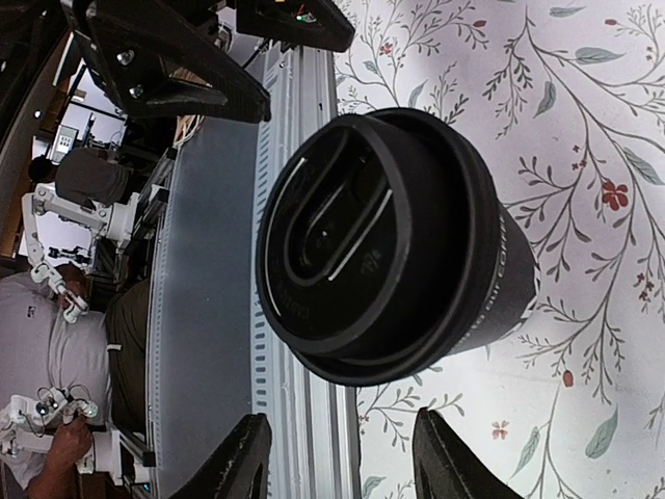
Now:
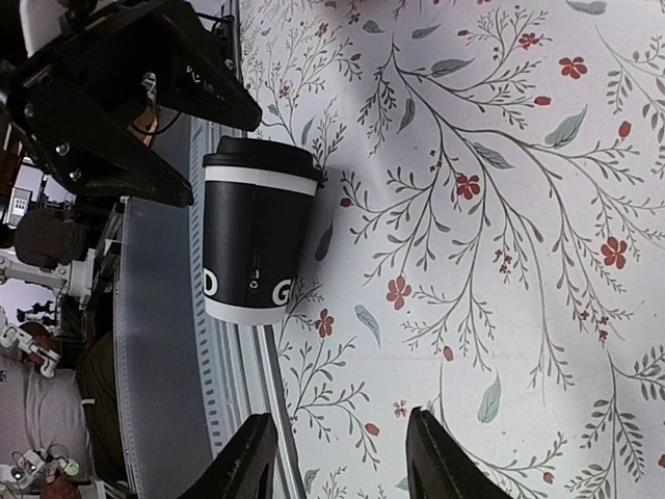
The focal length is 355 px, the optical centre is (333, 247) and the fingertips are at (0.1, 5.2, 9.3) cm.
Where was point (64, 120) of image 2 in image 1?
[132, 19]
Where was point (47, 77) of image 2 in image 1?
out of view
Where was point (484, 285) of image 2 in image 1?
[620, 310]
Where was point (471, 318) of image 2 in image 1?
[600, 344]
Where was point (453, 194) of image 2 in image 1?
[597, 201]
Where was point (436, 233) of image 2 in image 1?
[575, 241]
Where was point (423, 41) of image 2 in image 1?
[564, 21]
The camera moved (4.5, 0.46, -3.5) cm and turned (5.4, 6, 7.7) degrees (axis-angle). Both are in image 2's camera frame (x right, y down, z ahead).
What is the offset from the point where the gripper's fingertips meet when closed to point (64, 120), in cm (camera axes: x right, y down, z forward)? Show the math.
Same point in image 1: (132, 19)
Lens distortion: significant, but it mostly cancels in the depth
With the camera's turn undone = (132, 19) rotated by (-5.4, -6, -7.7) degrees = (64, 81)
Parallax in y = 81 - 120 = -39 px
Pixels from centre = 81 - 247 = -166 px
Depth = (focal length · move down - pixels from centre · move ahead) / parallax = (355 · 0.46 - (-166) · (-3.5)) / (-39) = (163.3 - 581) / (-39) = -417.7 / (-39) = 10.7 cm
Right of the camera ≈ -10.7 cm
Down from the camera ≈ -5.1 cm
Offset = (right, down, depth) - fingertips = (-10.7, -5.1, 10.7) - (0.1, 5.2, 9.3) = (-10.8, -10.3, 1.4) cm
Is that point where the fingertips would close? no
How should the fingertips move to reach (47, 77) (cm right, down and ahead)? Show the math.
Same point in image 1: out of view, so can't triangulate
Depth by eye ≈ 10.4 cm
Right of the camera ≈ -12.2 cm
Down from the camera ≈ -7.2 cm
Offset = (right, down, depth) - fingertips = (-12.2, -7.2, 10.4) - (0.1, 5.2, 9.3) = (-12.3, -12.4, 1.1) cm
Is that point where the fingertips would close? no
